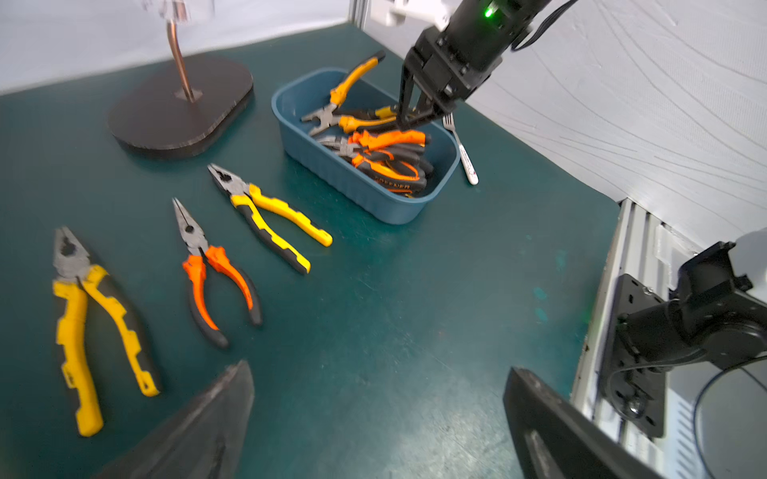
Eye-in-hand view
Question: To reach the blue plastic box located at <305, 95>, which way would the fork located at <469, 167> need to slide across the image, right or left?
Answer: Left

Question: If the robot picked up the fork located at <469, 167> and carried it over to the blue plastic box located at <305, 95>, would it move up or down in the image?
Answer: Up

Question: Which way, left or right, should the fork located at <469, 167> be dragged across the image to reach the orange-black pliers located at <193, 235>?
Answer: Left

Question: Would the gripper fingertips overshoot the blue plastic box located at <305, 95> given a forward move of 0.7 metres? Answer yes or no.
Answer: Yes

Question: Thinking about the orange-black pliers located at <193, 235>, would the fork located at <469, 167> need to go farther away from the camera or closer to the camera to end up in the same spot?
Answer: Closer

